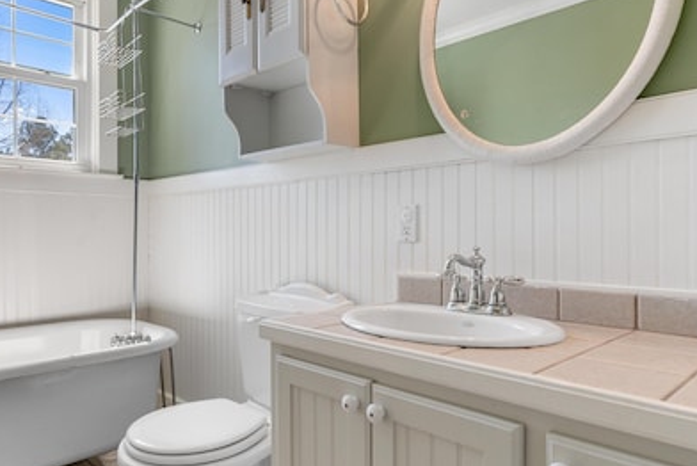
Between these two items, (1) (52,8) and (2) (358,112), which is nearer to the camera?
(2) (358,112)

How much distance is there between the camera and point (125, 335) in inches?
90.9

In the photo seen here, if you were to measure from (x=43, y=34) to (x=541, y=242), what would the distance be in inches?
106

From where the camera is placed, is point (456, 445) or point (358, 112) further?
point (358, 112)

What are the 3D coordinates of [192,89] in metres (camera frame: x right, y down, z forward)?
(-0.84, -0.77, 2.51)

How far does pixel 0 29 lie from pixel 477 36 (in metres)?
2.41

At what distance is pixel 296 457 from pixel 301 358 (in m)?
0.24

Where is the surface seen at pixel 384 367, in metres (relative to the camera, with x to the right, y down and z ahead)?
(0.07, 0.26, 0.98)

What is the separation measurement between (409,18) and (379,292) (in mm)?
925

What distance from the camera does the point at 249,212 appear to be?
2175mm

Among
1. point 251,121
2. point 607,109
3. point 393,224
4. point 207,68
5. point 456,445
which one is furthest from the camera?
point 207,68

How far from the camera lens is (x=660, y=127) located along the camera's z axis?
120 centimetres

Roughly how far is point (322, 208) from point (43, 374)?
47.5 inches

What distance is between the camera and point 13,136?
7.78 feet

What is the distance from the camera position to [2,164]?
229 cm

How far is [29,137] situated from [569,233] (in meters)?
2.60

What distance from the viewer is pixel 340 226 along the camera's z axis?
1.82 m

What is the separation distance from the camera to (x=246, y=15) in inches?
69.9

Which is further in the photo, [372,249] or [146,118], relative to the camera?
[146,118]

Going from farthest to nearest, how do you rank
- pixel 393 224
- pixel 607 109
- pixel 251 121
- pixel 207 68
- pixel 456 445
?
pixel 207 68, pixel 251 121, pixel 393 224, pixel 607 109, pixel 456 445

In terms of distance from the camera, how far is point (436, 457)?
921mm

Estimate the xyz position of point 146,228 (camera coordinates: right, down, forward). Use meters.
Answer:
(-1.23, -0.03, 2.81)

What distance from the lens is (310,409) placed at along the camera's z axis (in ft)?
3.71
